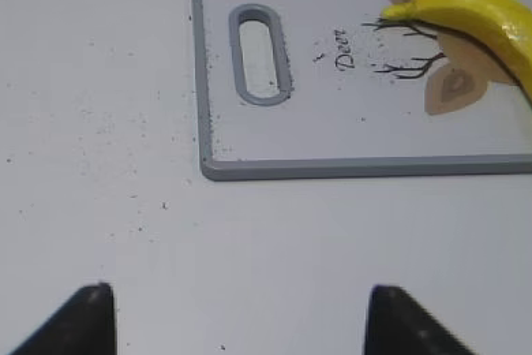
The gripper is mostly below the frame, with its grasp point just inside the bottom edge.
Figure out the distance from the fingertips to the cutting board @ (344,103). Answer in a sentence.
The cutting board sits 0.365 m from the gripper's fingertips.
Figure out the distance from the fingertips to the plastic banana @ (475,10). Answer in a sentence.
The plastic banana sits 0.439 m from the gripper's fingertips.
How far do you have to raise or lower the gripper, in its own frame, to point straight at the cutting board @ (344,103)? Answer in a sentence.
The gripper's vertical error to the cutting board @ (344,103), expressed in its own frame, is 0.056 m down.
